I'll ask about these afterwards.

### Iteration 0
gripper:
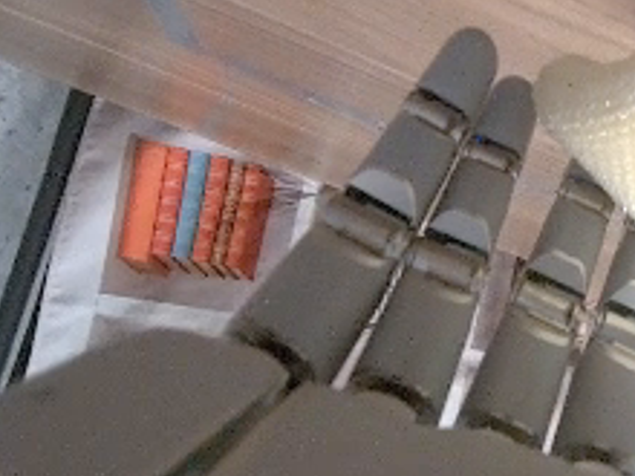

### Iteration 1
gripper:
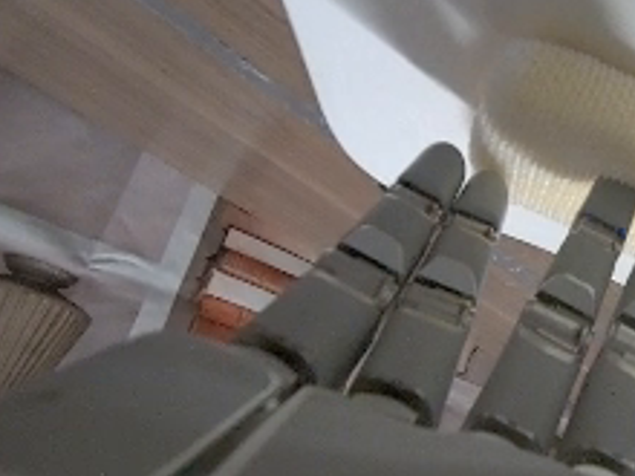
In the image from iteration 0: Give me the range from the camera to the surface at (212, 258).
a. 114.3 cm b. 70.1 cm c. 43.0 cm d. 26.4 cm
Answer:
b. 70.1 cm
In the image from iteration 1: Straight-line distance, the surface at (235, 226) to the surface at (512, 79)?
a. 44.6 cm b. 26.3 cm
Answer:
a. 44.6 cm
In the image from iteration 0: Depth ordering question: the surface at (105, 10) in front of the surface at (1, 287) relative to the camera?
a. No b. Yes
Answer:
b. Yes
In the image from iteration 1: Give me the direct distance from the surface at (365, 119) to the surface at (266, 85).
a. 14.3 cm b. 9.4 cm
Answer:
b. 9.4 cm
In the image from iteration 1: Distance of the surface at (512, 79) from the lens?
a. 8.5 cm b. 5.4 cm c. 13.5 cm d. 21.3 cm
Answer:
c. 13.5 cm
